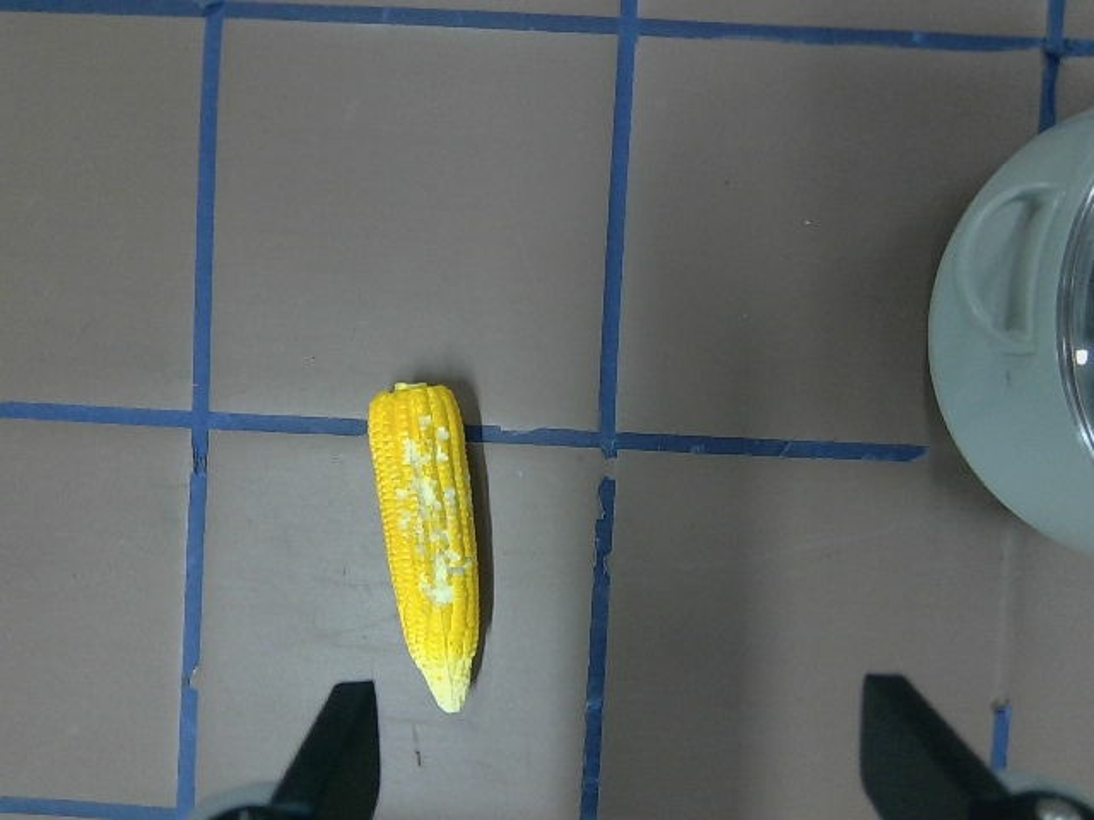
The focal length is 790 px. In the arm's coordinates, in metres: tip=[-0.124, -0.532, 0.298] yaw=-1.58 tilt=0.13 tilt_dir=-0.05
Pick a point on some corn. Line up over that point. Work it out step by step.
Corn: pixel (416, 426)
Where the gripper would land: (575, 520)
Gap right in the image ≈ -0.085 m
Gap up in the image ≈ 0.057 m
Image right, in the arm's axes = (cos(yaw), sin(yaw)) = (cos(-1.58), sin(-1.58)) = (-0.009, -1.000)
Image up, in the arm's axes = (-sin(yaw), cos(yaw)) = (1.000, -0.009)
Move = gap right · image right + gap up · image up = -0.085 · (-0.009, -1.000) + 0.057 · (1.000, -0.009) = (0.058, 0.084) m
Target = tip + move = (-0.124, -0.532) + (0.058, 0.084) = (-0.066, -0.448) m
Distance to move = √(0.058² + 0.084²) = 0.102 m
Lined up before moving (within 0.02 m)? 0.102 ≥ 0.02, so no
